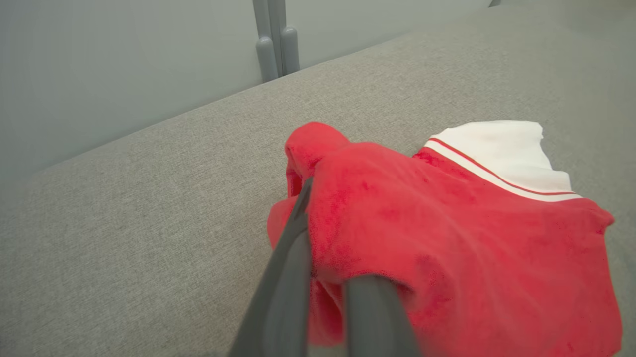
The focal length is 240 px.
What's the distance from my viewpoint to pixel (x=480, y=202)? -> Roughly 8 in.
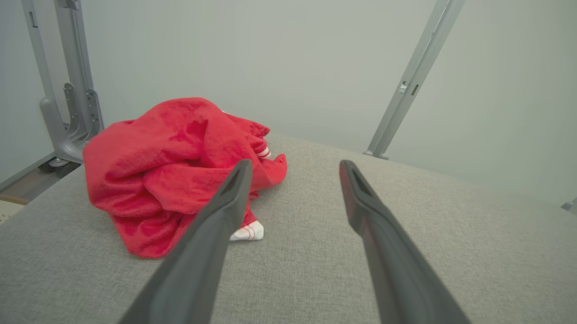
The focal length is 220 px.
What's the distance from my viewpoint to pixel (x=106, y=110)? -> Roughly 30 in.
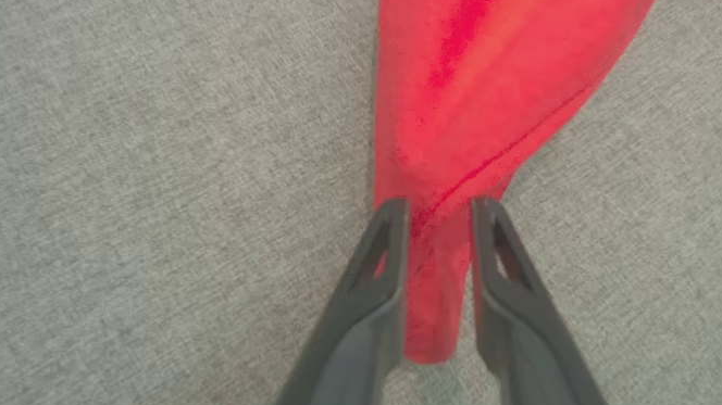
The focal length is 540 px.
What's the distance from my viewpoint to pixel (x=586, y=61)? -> Roughly 5 in.
